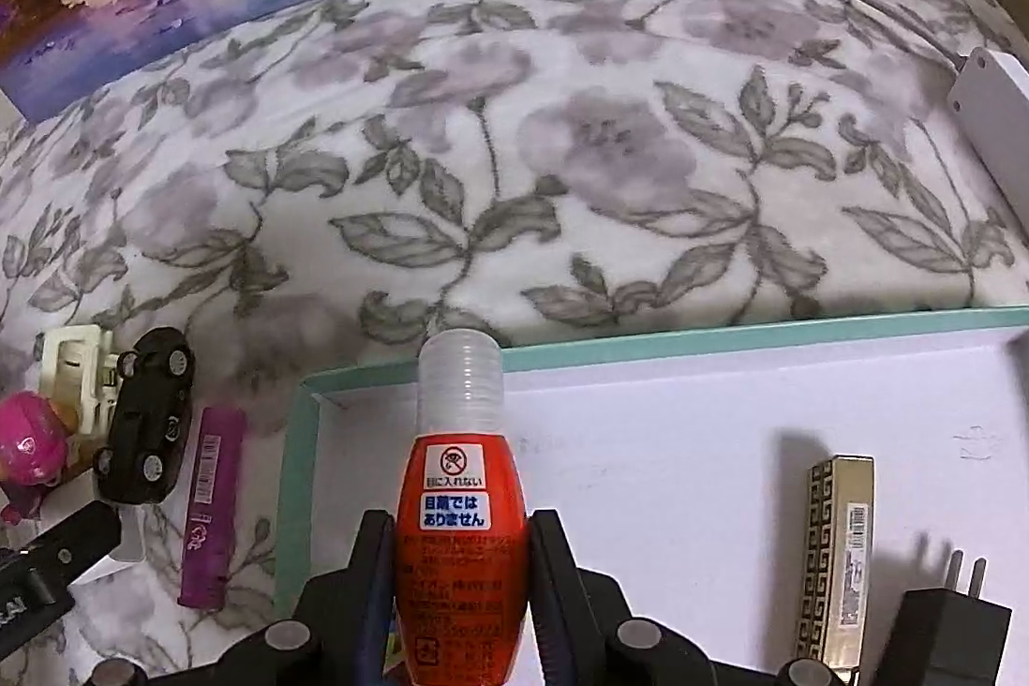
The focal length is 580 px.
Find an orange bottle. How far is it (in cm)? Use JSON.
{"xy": [462, 560], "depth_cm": 10.5}
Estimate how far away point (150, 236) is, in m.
0.255
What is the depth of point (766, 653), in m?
0.146
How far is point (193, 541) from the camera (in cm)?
19.5
